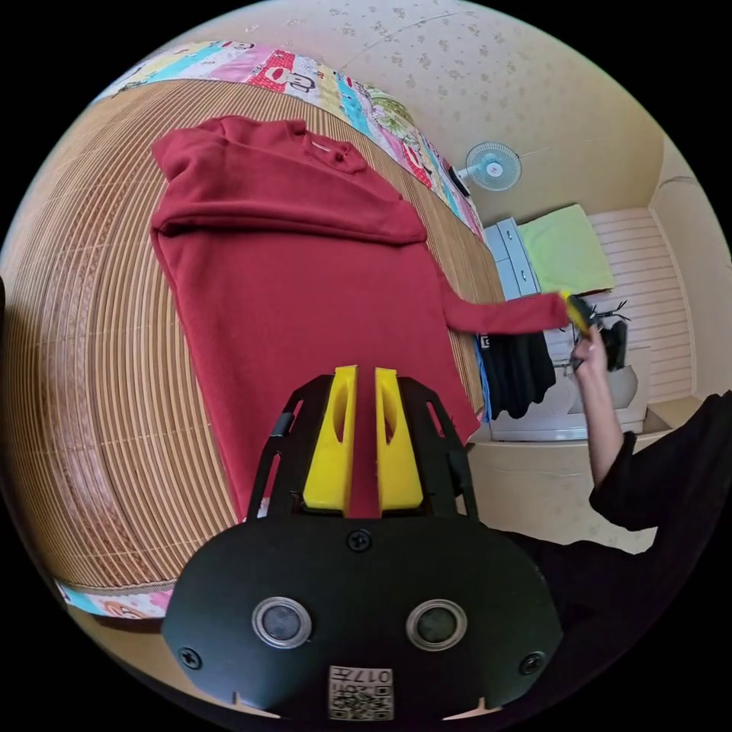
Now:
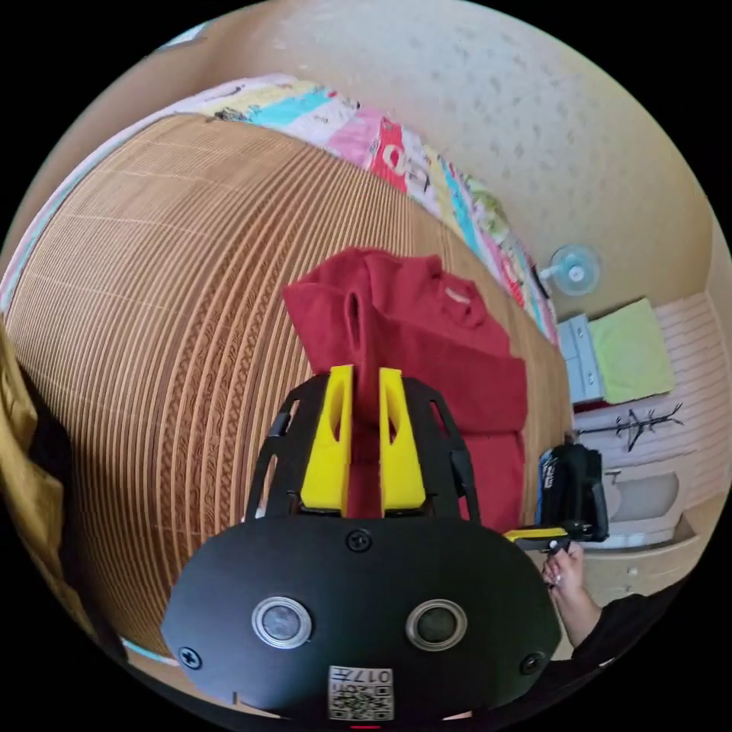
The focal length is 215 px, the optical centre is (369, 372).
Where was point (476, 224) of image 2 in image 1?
[372, 120]
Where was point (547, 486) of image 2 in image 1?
[483, 344]
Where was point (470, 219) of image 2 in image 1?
[365, 116]
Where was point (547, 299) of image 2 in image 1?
[466, 196]
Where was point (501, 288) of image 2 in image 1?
[397, 164]
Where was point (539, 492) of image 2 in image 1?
[477, 352]
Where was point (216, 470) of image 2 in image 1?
[79, 269]
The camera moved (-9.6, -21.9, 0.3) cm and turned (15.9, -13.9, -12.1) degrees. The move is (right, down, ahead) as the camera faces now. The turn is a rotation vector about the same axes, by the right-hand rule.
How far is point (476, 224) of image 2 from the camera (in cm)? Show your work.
In image 1: (372, 120)
Lens distortion: too large to triangulate
Depth ≈ 77.2 cm
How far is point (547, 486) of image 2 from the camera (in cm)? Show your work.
In image 1: (483, 344)
Lens distortion: too large to triangulate
Depth ≈ 51.5 cm
